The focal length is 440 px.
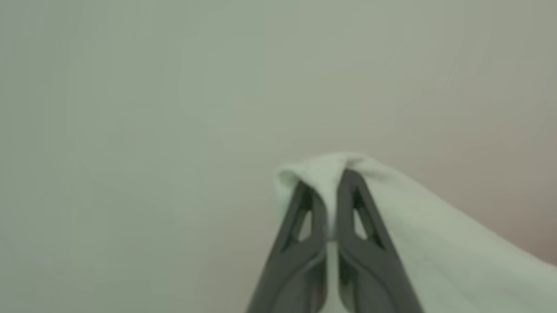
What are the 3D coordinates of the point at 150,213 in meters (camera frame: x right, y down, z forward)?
(-0.066, 0.029, 0.239)

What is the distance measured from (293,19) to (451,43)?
0.09 meters

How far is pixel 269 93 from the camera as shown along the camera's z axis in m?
0.23

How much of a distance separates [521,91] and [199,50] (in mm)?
185

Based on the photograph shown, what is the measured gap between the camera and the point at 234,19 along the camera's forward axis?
0.697 ft

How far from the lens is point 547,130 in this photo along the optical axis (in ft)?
0.84

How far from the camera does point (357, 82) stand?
0.756ft

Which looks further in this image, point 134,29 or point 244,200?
point 244,200

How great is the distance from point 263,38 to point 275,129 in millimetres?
47

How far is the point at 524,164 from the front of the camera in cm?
26.1

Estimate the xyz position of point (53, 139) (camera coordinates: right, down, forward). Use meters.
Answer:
(-0.108, -0.008, 0.220)

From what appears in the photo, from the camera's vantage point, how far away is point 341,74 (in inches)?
8.98

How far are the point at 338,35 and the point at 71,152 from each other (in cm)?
14.4

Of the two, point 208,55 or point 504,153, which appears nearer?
point 208,55

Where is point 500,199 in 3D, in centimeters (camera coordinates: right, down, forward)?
(13.9, 2.7, 26.7)

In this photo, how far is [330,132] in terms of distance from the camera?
238 millimetres

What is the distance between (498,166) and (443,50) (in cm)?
8.3

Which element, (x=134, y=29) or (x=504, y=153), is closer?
(x=134, y=29)

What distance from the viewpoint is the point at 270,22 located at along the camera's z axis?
21.5 cm

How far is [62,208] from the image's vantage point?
232 mm

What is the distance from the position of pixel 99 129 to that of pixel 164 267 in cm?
8.3
